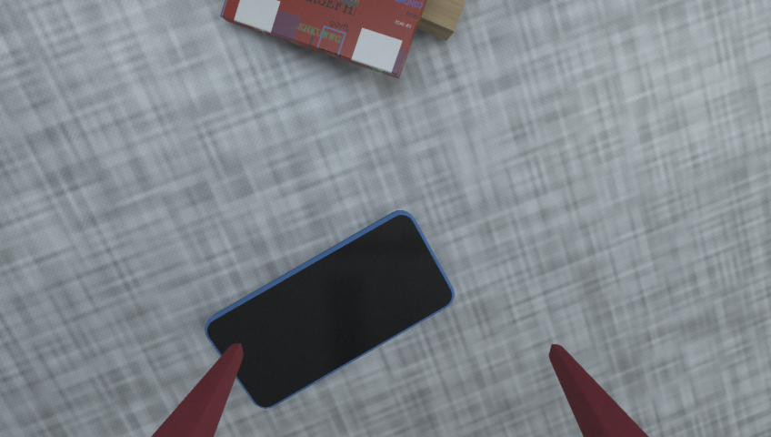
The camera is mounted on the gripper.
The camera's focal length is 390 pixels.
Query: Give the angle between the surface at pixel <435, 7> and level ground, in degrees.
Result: 0
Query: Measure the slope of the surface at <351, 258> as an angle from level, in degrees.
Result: 0
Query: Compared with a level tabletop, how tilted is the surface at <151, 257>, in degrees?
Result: 0
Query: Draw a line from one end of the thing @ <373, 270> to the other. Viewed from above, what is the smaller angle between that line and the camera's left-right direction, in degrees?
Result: 29
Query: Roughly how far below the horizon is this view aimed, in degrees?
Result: 80
